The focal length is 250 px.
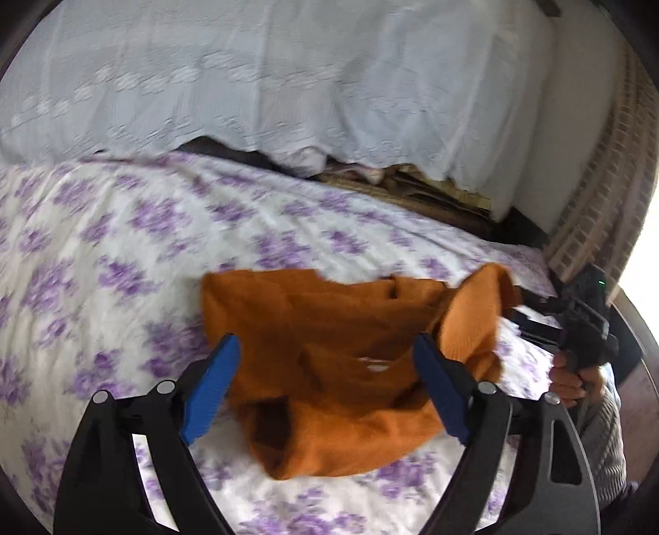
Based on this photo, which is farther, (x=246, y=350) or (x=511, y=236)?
(x=511, y=236)

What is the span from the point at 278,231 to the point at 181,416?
0.860ft

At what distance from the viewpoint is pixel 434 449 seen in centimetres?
16.0

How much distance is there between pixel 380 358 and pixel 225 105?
1.573 feet

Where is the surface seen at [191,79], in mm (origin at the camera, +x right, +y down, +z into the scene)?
(-241, -343, 308)

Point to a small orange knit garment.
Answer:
[338,354]

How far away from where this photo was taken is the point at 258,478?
0.12 metres

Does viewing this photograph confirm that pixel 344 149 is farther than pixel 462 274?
Yes

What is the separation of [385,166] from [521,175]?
633 millimetres

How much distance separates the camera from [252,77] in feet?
1.15

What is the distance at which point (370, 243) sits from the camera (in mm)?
350

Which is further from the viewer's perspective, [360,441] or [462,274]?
[462,274]

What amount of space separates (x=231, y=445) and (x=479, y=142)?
0.77 meters

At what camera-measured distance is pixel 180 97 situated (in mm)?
323

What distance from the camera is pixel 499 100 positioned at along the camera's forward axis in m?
0.46

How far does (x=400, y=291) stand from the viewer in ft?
0.97

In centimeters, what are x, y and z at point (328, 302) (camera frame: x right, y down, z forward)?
(0.2, 3.2, 24.7)

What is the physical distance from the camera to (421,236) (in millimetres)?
412

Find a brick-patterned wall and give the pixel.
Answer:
(597, 185)
